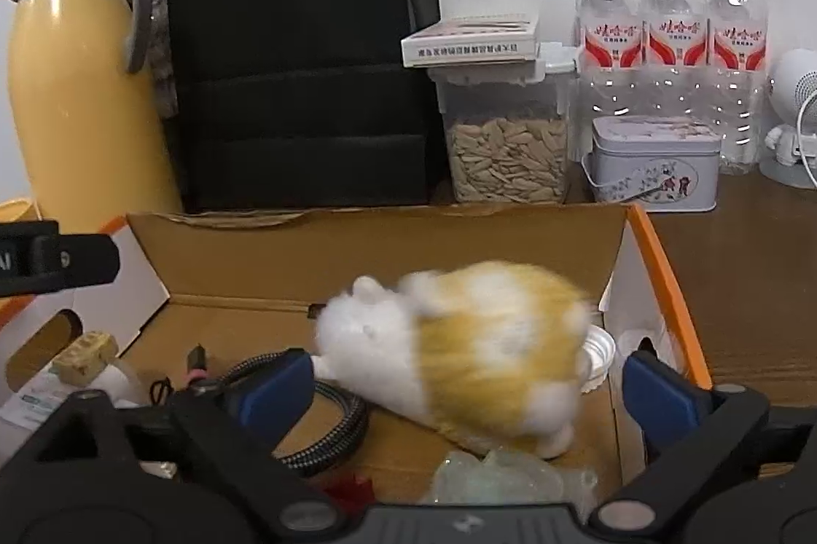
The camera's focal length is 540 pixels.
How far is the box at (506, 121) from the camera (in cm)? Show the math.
True size ≈ 10.0 cm
Edges: (444, 121), (569, 122)
Apparent size = √((569 - 444)² + (122 - 121)²) = 125 px
Depth = focal length × true size / apparent size = 540 × 10.0 / 125 = 43.2 cm
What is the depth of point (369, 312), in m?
0.22
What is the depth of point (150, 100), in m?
0.40
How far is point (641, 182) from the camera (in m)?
0.41
